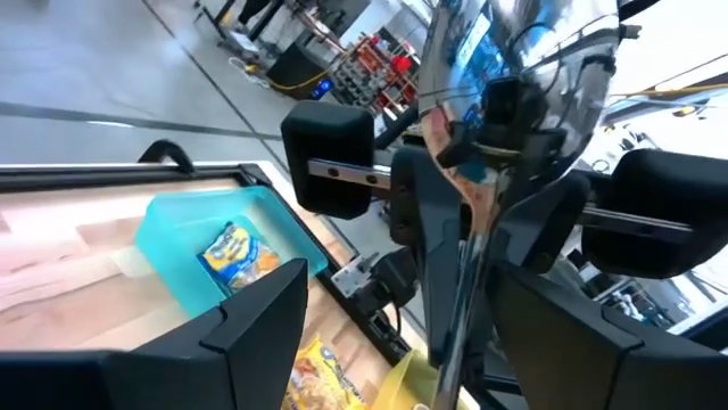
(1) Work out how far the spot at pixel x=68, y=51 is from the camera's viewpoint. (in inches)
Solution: approx. 80.9 inches
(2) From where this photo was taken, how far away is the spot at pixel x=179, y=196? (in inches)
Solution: approx. 19.0 inches
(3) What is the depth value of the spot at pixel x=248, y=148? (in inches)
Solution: approx. 113.1 inches
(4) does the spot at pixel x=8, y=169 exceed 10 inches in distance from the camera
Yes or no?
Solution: yes
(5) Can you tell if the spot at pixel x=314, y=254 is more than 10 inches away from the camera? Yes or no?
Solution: yes
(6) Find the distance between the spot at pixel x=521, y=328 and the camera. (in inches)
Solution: approx. 3.5 inches
